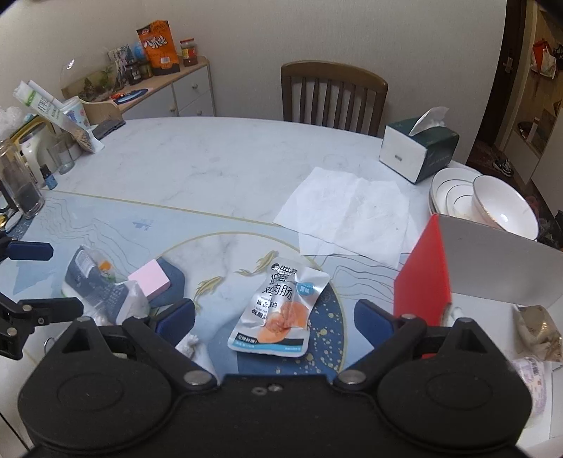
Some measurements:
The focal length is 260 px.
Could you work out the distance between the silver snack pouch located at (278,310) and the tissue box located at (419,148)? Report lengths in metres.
0.32 metres
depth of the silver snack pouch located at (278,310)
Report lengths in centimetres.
24 centimetres
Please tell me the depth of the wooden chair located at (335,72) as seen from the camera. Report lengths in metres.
0.87 metres
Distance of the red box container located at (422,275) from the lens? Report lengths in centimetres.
19 centimetres
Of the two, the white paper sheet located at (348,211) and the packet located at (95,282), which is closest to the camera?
The packet
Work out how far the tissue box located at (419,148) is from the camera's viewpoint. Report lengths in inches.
13 inches
